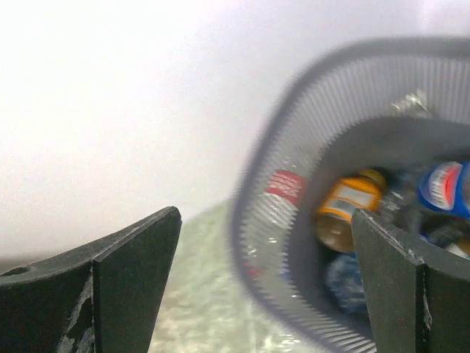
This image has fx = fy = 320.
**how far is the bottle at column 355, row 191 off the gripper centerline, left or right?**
I'd say 3.9 in to the right.

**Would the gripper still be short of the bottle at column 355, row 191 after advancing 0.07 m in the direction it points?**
Yes

